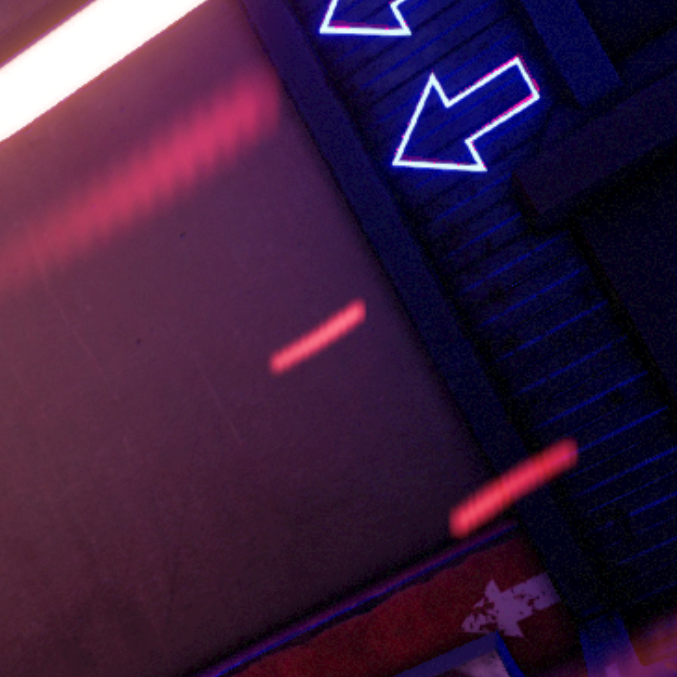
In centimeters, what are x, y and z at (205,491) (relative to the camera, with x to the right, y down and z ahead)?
(-145, 173, 665)

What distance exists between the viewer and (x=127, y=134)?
23.5ft

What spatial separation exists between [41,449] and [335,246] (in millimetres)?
4036

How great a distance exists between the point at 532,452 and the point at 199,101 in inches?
202

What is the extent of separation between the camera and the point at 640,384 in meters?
5.00

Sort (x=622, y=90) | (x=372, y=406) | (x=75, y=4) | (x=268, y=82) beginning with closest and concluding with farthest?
(x=622, y=90) < (x=372, y=406) < (x=268, y=82) < (x=75, y=4)

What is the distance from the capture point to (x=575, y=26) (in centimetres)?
513

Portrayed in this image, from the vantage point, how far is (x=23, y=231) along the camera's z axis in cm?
736

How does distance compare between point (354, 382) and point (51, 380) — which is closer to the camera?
point (354, 382)

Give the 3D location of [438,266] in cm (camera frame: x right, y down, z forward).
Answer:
(95, -64, 559)

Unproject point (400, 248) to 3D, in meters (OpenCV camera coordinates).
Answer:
(0.59, -0.79, 5.48)

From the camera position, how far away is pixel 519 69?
17.9 ft

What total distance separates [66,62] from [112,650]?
6.77 meters

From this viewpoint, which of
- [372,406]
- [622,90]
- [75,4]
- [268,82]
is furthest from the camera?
[75,4]

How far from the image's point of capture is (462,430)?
5993mm

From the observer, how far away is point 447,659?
4.21m

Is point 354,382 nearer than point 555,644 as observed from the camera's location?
No

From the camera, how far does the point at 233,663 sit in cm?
596

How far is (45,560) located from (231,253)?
404 cm

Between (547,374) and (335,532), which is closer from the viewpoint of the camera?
(547,374)

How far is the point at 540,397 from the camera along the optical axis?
5246 mm

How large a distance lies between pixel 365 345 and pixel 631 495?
2.99 m

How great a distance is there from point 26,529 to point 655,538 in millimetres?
6659
